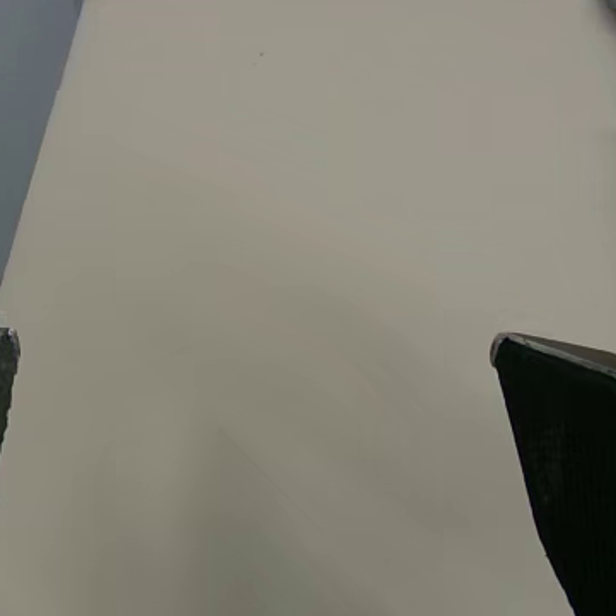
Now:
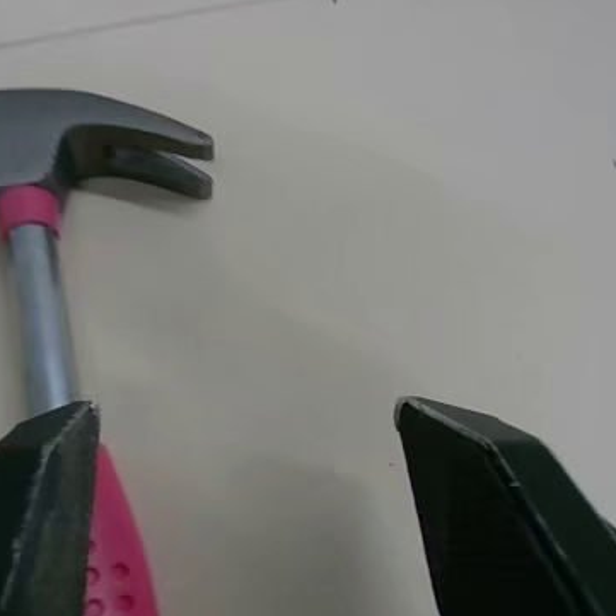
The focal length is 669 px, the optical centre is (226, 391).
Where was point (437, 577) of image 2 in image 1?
on the gripper
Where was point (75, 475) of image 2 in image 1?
on the gripper
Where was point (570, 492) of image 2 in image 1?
on the gripper
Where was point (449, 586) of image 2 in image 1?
on the gripper
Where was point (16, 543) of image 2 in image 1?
on the gripper
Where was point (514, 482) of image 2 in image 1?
on the gripper
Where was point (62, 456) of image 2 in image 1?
on the gripper
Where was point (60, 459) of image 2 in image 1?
on the gripper
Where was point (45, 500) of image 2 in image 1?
on the gripper
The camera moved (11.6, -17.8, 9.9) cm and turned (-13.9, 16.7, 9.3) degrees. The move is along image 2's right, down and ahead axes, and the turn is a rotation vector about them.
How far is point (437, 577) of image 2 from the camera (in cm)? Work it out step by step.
In image 1: it moves with the camera, so can't triangulate
Estimated depth ≈ 8.3 cm
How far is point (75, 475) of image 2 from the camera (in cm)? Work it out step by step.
In image 1: it moves with the camera, so can't triangulate
Estimated depth ≈ 8.6 cm
